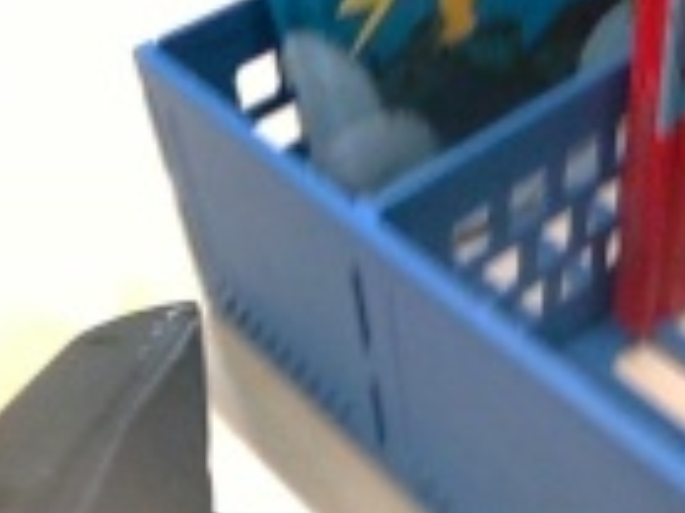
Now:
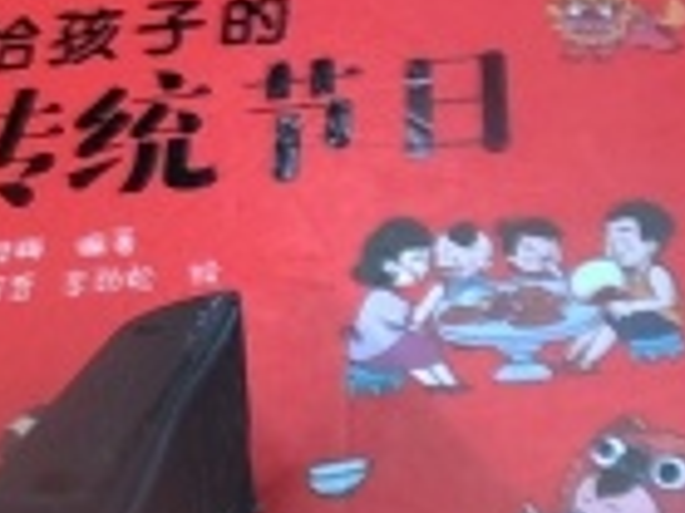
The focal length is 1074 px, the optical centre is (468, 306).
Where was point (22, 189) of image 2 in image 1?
out of view
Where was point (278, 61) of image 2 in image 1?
out of view
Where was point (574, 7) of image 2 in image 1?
out of view
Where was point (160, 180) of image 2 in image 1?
out of view
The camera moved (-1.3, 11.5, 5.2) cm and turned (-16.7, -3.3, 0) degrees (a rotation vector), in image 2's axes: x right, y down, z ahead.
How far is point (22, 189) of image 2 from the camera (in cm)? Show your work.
In image 1: out of view, so can't triangulate
Depth ≈ 12.3 cm
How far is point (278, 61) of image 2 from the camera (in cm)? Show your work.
In image 1: out of view, so can't triangulate
Depth ≈ 13.3 cm
